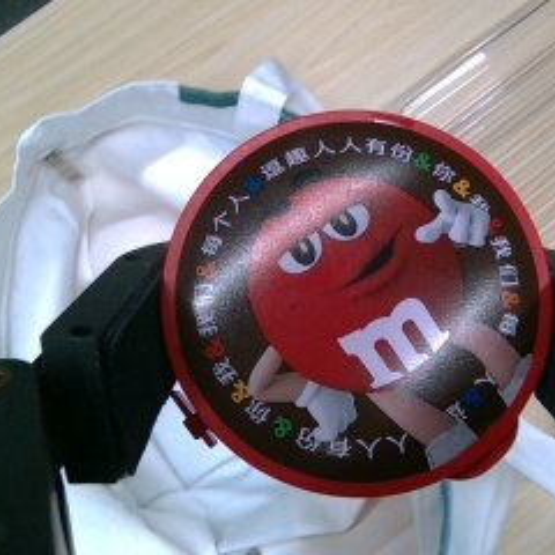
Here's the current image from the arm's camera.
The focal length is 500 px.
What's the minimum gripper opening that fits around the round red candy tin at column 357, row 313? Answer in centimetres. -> 6.6 cm wide.
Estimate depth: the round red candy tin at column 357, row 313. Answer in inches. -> About 3.3 in.
